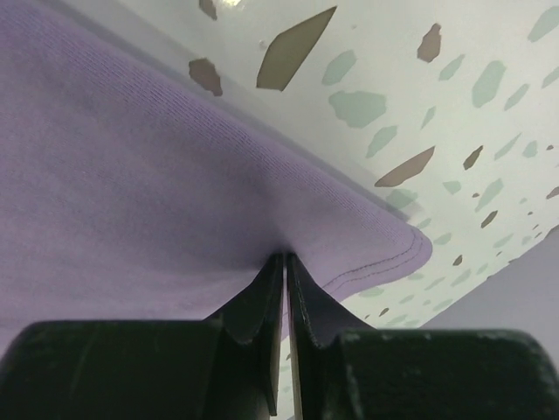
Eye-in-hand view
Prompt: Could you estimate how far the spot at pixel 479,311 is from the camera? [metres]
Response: About 0.314 metres.

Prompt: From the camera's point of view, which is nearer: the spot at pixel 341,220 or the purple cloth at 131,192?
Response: The purple cloth at 131,192.

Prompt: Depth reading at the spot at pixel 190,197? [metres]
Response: About 0.112 metres.

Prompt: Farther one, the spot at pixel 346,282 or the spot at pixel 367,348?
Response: The spot at pixel 346,282.

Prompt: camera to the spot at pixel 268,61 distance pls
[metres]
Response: About 0.090 metres.

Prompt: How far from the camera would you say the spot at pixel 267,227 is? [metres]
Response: About 0.133 metres.

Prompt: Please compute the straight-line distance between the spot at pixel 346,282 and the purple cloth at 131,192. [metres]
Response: About 0.122 metres.

